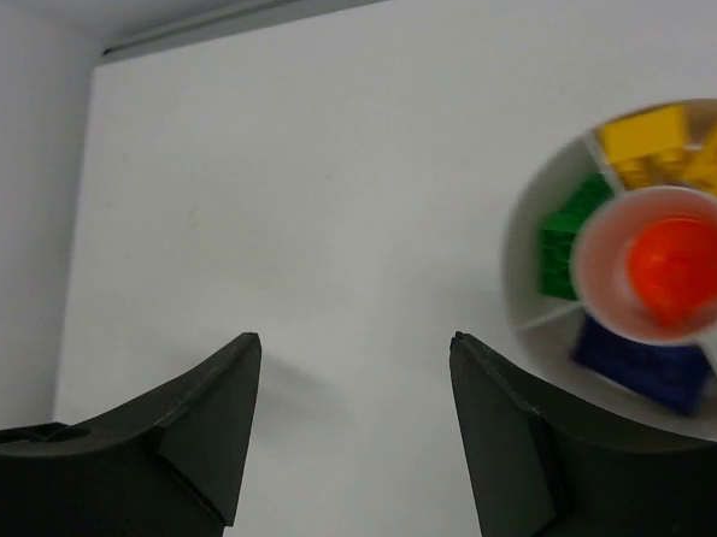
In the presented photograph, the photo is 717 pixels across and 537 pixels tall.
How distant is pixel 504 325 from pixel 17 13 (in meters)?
0.906

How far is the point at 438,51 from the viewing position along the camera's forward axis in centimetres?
38.6

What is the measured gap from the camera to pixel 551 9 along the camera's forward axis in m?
0.331

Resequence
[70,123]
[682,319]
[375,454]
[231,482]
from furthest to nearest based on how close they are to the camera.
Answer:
1. [70,123]
2. [375,454]
3. [682,319]
4. [231,482]

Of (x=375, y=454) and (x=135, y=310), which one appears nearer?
(x=375, y=454)

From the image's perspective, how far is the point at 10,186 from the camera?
0.801m

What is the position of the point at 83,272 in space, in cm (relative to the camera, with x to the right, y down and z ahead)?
(-45.0, 0.7, 77.5)

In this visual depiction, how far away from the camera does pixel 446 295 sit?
0.367 meters

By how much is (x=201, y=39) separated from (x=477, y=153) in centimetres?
44.2

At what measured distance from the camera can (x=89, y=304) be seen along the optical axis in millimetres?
756

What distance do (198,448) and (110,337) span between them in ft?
2.313

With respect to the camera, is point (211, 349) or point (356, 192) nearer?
point (356, 192)

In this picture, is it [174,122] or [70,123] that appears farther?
[70,123]

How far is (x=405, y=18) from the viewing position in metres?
0.408

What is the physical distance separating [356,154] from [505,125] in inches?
5.48

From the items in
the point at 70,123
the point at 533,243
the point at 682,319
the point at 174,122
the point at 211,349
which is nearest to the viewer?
the point at 682,319

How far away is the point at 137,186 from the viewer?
680mm

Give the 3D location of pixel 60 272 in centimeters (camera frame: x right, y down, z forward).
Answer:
(-55.4, 0.8, 87.9)

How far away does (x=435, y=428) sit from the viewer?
0.366 meters

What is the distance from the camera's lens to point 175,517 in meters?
0.081

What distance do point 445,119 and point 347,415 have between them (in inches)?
10.44

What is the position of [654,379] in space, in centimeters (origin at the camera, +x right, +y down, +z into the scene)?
(15.3, 5.7, 24.0)

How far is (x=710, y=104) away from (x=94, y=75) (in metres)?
0.874
